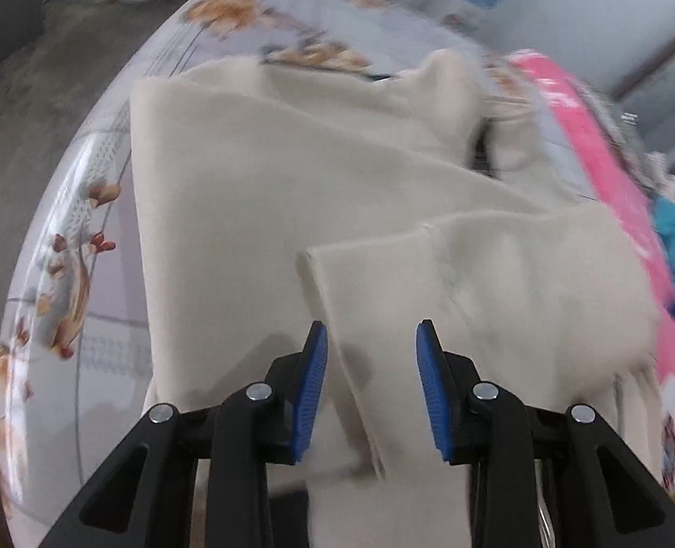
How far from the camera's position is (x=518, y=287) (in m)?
0.197

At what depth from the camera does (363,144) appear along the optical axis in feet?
0.592

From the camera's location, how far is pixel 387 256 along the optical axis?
155 mm

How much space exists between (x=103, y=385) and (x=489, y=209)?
241 millimetres

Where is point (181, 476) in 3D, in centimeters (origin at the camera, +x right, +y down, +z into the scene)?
(-3.8, 4.8, 6.1)

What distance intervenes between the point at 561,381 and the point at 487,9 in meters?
1.815

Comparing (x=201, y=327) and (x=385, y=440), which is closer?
(x=201, y=327)

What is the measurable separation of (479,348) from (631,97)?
8.809 ft

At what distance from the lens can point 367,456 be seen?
4.88 inches

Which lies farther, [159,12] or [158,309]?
[159,12]

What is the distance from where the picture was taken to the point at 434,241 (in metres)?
0.173

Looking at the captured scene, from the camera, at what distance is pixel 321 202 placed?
0.512 feet

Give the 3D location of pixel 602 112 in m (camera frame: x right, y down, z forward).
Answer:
(0.602, -0.367, 0.509)

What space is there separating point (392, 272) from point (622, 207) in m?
0.493

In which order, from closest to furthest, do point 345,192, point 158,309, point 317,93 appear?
point 158,309, point 345,192, point 317,93

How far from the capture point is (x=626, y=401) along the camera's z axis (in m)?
0.220

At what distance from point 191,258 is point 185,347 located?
3.1 cm

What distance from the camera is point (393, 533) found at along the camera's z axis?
11.1 cm

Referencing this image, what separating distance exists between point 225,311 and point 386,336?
0.227 feet

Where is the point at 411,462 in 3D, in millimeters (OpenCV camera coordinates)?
(31, 84, 127)

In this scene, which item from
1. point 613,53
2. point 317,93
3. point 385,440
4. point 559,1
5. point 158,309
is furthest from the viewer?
point 613,53

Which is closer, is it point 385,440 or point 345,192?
point 385,440

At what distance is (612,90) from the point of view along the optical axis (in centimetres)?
155.9
